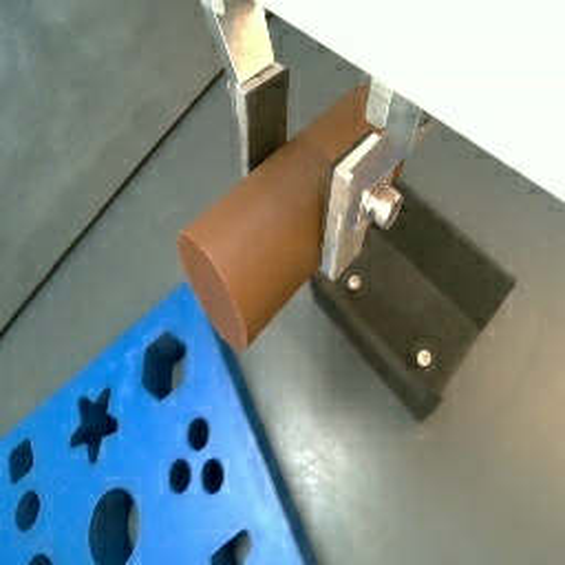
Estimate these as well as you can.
### what is distance of point (x=283, y=438) to the camera
0.299m

### what is distance of point (x=321, y=371) to the camera
0.308m

### what is distance of point (x=232, y=336) to the camera
0.135m

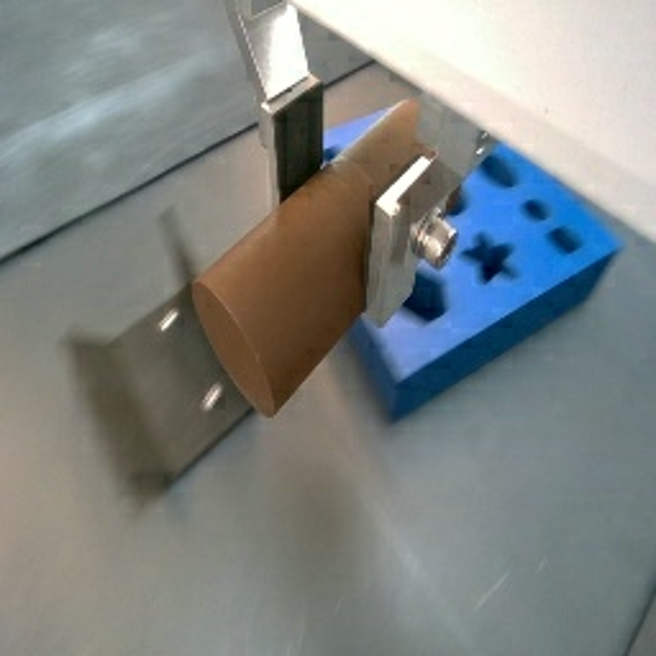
### what is distance of point (x=498, y=329) to the camera
0.310m

### what is distance of point (x=52, y=600) to the camera
0.256m

### what is distance of point (x=272, y=270) to the camera
0.114m

